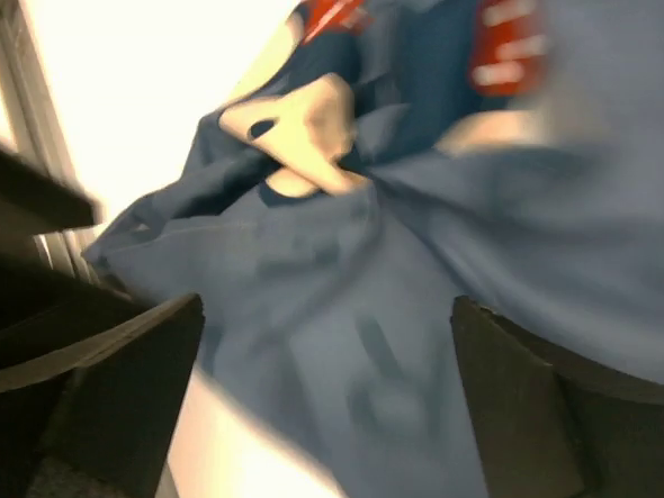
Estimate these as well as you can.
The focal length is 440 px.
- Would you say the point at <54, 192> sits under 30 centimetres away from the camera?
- yes
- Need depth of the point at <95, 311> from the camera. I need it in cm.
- The depth is 14.9 centimetres.
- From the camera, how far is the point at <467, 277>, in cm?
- Looks like 23.8 centimetres.
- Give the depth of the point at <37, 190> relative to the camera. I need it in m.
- I'd say 0.202 metres.
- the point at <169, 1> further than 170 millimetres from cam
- yes
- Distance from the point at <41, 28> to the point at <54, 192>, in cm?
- About 29.2 centimetres apart.
